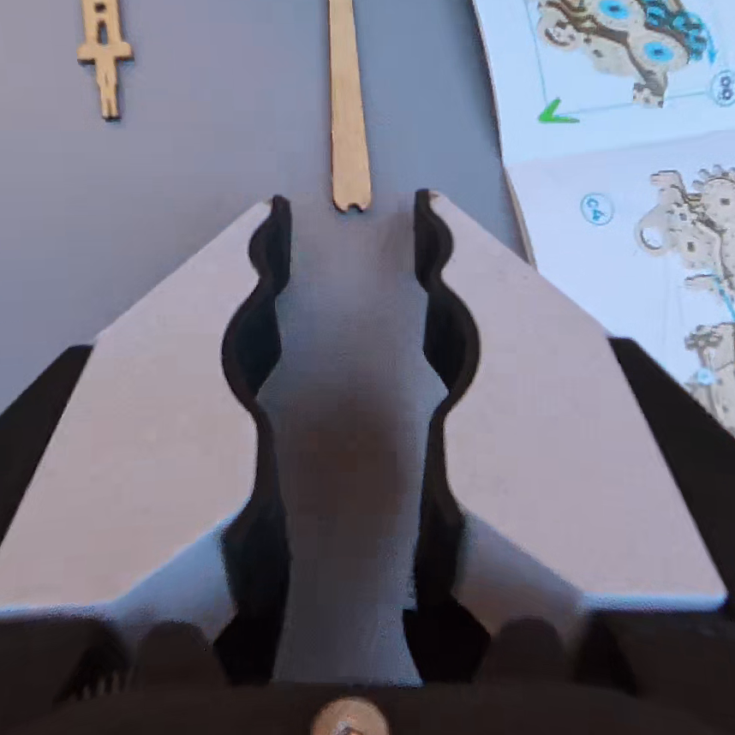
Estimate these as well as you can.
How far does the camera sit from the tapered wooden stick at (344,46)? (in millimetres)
Approx. 153 millimetres

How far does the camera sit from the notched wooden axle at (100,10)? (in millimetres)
Approx. 150 millimetres

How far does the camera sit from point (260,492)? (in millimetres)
Approx. 76 millimetres

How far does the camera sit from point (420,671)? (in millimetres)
Approx. 153 millimetres

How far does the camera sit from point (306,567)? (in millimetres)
Approx. 151 millimetres

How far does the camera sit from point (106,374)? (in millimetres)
Approx. 90 millimetres

